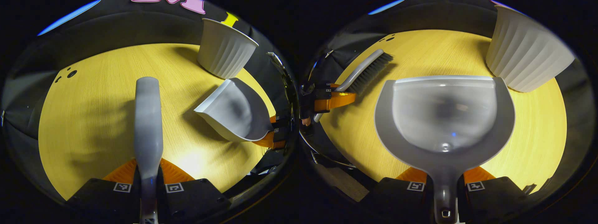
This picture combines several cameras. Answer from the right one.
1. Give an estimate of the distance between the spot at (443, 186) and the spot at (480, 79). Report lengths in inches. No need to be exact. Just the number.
7
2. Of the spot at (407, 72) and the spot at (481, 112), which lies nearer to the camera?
spot at (481, 112)
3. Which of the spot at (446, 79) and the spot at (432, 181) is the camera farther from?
spot at (446, 79)
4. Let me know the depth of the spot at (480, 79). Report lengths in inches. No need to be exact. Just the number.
6
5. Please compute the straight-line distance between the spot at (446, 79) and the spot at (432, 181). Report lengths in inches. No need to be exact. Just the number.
6
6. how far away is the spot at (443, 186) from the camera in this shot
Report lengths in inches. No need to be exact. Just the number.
3
